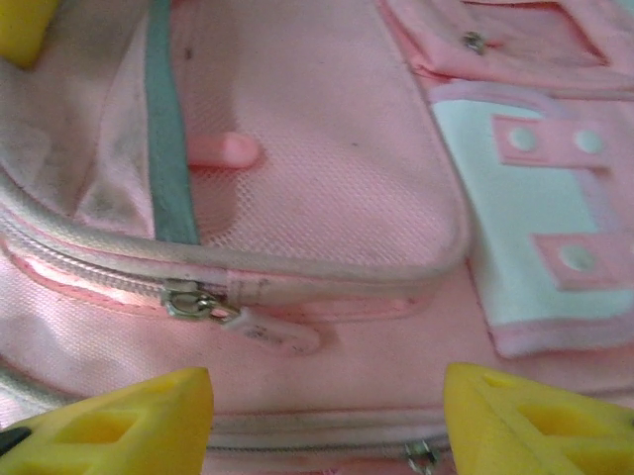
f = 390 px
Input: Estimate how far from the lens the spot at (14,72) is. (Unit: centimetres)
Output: 11.4
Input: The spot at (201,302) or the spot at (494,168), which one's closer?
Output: spot at (201,302)
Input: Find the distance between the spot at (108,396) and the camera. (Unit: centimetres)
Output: 7.5
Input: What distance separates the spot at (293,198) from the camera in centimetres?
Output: 13.6
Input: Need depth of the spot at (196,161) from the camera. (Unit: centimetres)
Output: 13.5
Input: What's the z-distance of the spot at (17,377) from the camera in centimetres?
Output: 10.1
